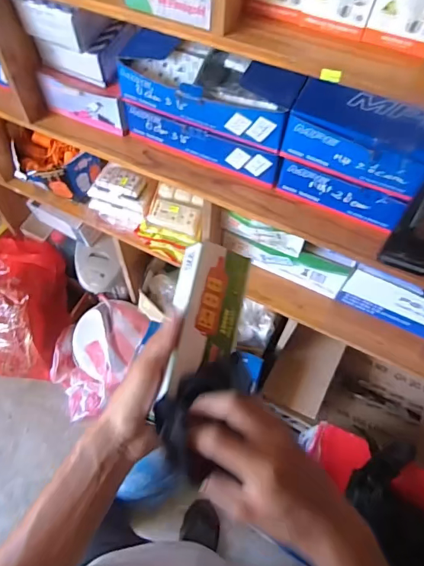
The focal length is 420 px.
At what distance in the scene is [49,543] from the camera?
1.250 ft

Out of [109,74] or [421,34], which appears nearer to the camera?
[421,34]

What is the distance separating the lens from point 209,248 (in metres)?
0.43

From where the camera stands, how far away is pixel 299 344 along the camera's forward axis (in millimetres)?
1154

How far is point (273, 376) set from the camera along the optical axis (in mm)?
1164

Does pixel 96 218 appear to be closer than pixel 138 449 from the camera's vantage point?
No

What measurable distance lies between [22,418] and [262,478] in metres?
1.39

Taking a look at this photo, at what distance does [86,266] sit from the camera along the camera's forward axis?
1.28 metres

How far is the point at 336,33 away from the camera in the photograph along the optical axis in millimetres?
469

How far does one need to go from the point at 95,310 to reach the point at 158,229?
59.1 cm

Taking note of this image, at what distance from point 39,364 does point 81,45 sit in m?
1.06

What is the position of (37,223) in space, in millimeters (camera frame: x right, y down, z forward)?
(-615, -213, 1413)

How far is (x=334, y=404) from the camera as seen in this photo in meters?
1.17

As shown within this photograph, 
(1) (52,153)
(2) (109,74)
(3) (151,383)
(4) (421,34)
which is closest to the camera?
(3) (151,383)

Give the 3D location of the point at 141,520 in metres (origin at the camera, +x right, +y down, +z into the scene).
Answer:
(-0.219, 0.688, 1.294)

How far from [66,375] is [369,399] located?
0.89m

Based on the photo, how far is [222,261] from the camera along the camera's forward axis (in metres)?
0.44

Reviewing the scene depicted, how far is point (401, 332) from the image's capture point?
3.146 ft

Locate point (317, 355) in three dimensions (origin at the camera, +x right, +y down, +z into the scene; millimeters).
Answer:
(260, 176, 1138)

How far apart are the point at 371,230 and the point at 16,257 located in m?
1.08

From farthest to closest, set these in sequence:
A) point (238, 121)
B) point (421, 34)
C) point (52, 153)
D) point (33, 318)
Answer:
point (33, 318) > point (52, 153) > point (238, 121) > point (421, 34)

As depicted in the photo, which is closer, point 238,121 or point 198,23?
point 198,23

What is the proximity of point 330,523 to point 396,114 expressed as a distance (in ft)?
1.67
